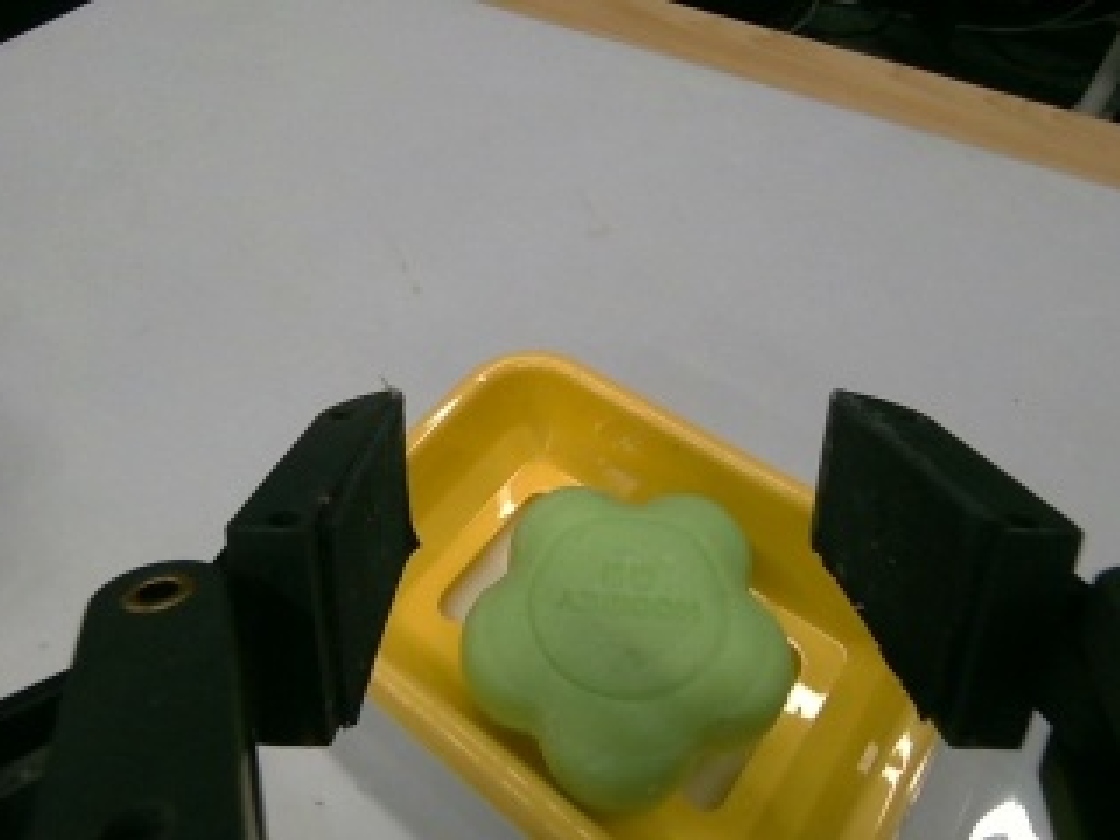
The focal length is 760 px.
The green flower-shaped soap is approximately 6.0 centimetres in width.
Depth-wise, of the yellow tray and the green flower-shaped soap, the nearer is the green flower-shaped soap.
